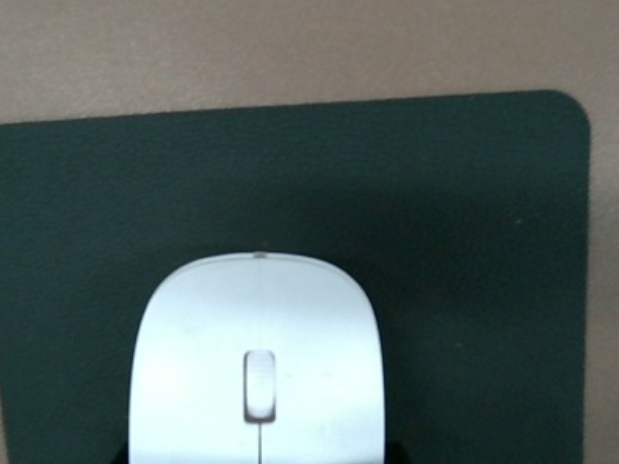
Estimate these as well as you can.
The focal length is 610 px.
Determine the distance from the white mouse seen at 259,431 to the spot at pixel 170,72.
Answer: Approximately 9.1 cm
Let me check the distance from the spot at pixel 380,90 to the spot at pixel 215,408.
Answer: Approximately 8.6 cm
the white mouse seen at 259,431 further than 27 cm from cam
Answer: No
